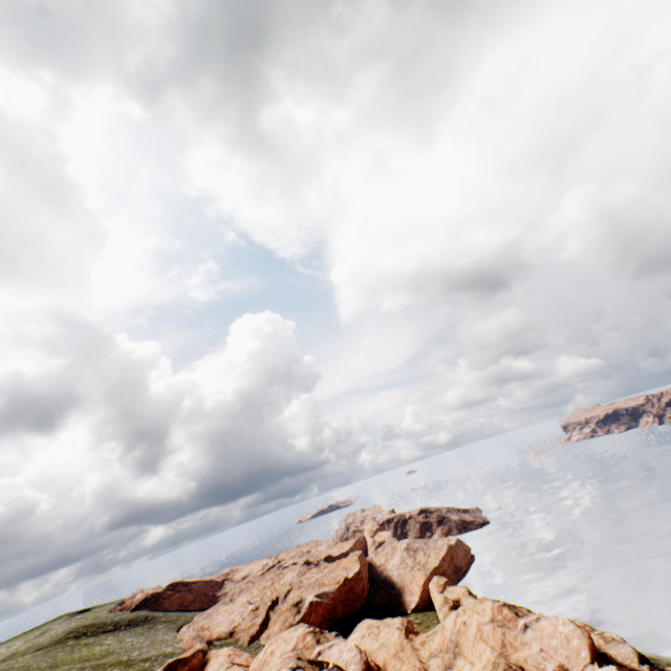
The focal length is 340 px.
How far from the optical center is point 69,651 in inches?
2315

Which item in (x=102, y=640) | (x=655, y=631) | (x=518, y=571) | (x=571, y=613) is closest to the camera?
(x=655, y=631)

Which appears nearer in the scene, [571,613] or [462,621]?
[462,621]

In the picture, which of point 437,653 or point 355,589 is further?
point 355,589

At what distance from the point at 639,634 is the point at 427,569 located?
3642cm

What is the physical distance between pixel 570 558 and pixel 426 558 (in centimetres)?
2990

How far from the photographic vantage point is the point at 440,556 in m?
76.1

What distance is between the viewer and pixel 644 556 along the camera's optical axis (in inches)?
2440

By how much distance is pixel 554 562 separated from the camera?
2776 inches

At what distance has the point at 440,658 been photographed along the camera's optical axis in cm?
4131

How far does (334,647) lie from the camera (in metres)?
41.3

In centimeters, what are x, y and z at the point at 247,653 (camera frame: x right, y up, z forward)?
(-1285, -4671, 4925)

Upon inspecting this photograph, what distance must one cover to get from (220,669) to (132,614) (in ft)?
163

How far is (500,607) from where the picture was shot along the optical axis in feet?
142

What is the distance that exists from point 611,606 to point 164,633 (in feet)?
258

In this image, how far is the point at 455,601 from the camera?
61.2m

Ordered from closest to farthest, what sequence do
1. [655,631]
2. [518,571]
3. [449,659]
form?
[449,659] < [655,631] < [518,571]

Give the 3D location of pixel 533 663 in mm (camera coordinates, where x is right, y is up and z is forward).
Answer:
(21427, -35522, 36375)

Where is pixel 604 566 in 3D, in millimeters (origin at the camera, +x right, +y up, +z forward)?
(50448, -43368, 62938)

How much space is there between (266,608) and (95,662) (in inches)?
1073

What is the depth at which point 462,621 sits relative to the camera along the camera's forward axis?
4425cm

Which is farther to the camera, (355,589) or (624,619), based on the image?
(355,589)

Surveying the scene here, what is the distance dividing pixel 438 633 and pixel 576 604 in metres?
27.1
